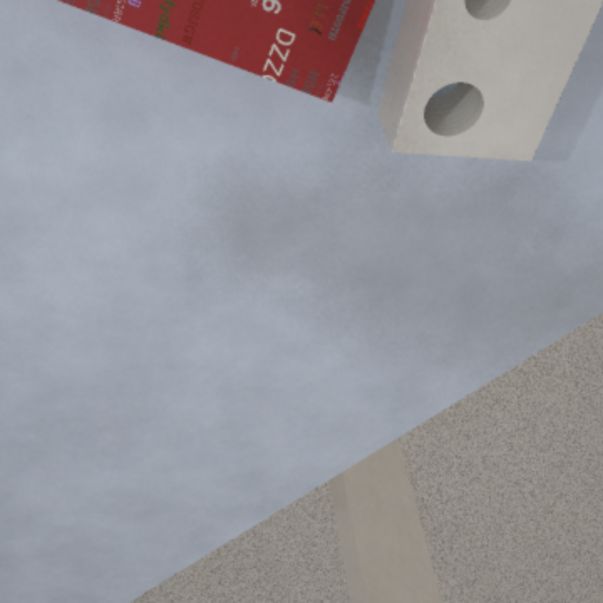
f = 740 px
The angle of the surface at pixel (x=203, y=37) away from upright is 75°.
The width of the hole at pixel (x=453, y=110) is 29 mm.
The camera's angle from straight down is 48°.
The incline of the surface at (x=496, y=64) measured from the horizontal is 0°.
